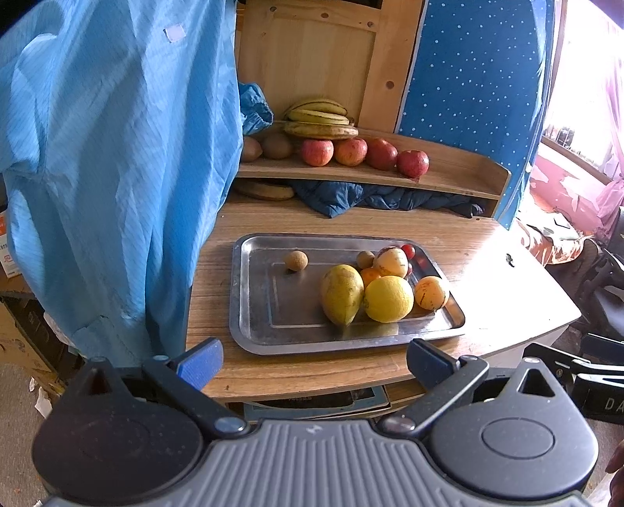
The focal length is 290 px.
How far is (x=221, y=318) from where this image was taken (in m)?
0.307

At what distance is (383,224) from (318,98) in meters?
0.288

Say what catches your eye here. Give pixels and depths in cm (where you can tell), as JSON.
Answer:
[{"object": "small brown round fruit", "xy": [296, 260], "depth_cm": 37.6}, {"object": "lemon", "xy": [388, 298], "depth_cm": 31.1}, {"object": "steel tray", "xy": [253, 311], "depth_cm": 32.3}, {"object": "light blue garment", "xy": [109, 175], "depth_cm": 22.6}, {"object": "yellow-green mango", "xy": [341, 294], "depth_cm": 30.8}, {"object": "small orange fruit", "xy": [370, 275]}]

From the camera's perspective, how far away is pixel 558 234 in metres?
1.393

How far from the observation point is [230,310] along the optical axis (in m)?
0.299

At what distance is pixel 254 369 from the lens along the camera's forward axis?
0.872ft

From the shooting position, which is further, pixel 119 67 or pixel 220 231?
pixel 220 231

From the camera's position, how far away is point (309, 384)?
0.263 metres

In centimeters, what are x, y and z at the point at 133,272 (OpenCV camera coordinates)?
(-20.6, 0.3, 28.1)

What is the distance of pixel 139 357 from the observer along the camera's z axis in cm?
35.2

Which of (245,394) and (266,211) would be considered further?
(266,211)

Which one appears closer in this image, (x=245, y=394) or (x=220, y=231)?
(x=245, y=394)

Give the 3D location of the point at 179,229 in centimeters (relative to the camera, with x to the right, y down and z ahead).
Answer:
(-17.1, -5.2, 33.8)

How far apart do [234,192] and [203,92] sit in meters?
0.253

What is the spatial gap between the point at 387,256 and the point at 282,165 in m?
0.269

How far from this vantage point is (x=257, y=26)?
0.389 metres

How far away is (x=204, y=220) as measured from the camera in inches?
13.48

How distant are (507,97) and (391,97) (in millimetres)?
334
